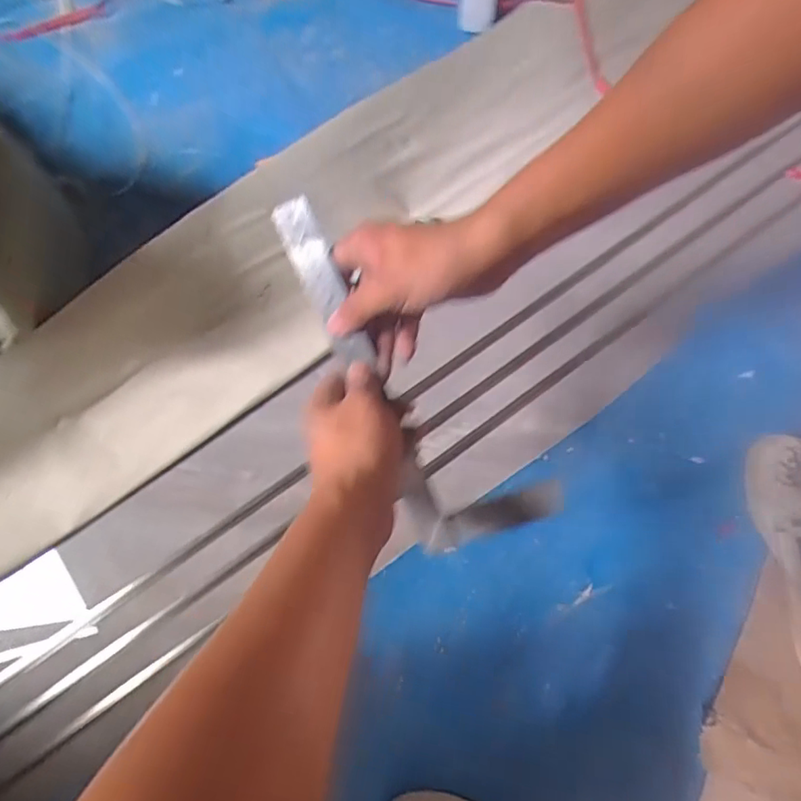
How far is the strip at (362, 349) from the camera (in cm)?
41.3
